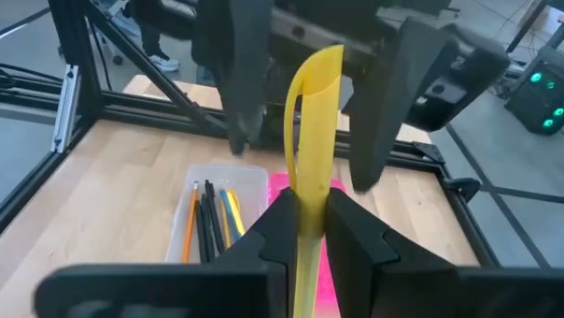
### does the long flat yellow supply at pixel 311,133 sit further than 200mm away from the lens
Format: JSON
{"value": false}

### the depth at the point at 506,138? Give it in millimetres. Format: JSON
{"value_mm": 2686}

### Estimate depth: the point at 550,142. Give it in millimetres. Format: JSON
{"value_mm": 2781}

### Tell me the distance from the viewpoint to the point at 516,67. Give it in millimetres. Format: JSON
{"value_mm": 3441}

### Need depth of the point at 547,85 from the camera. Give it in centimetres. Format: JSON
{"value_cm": 276.2}

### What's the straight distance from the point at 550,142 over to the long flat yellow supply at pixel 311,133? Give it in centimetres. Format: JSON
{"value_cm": 368.4}

